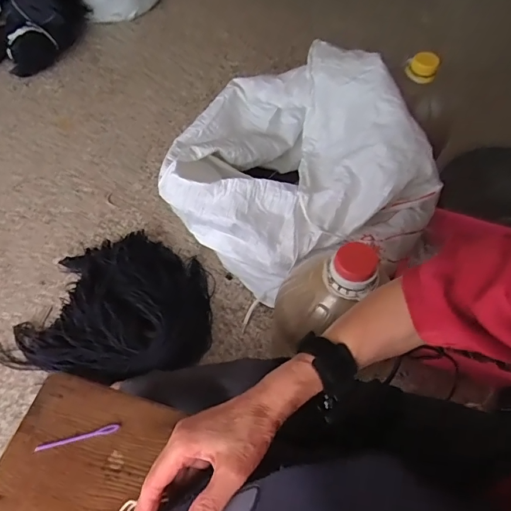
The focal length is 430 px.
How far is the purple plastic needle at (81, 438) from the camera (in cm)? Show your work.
Opposite edges: (33, 451), (121, 426)
Real size ≈ 9.2 cm
Apparent size = √((121 − 33)² + (451 − 426)²) = 91 px
Distance = focal length × real size ÷ apparent size = 430 × 9.2 ÷ 91 = 43.5 cm
